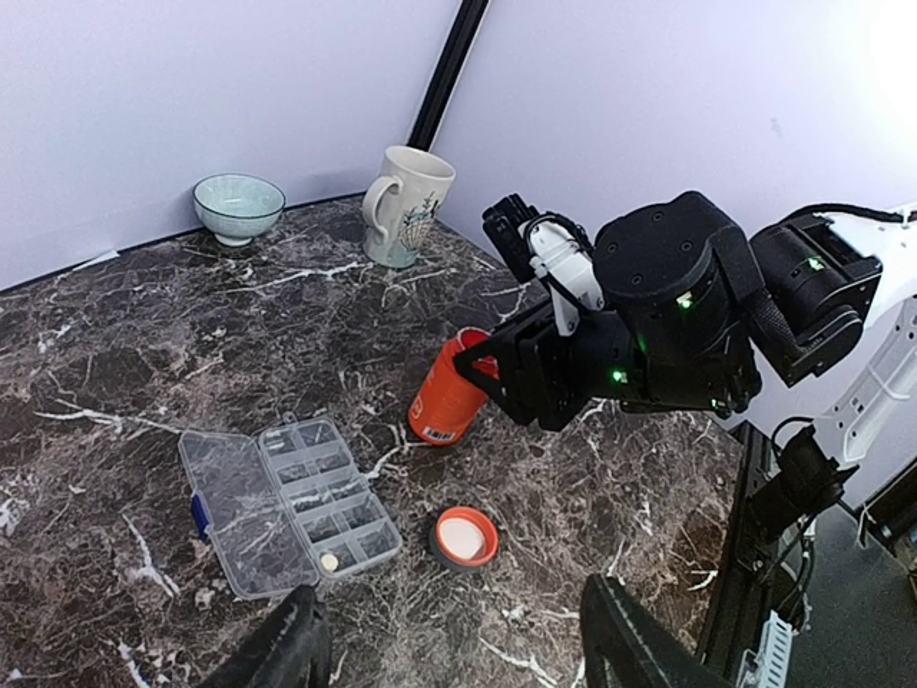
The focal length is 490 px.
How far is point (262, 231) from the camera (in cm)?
53.9
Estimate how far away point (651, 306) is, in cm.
19.5
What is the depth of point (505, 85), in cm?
72.9
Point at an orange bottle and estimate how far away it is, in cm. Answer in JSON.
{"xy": [447, 402], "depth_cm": 40.0}
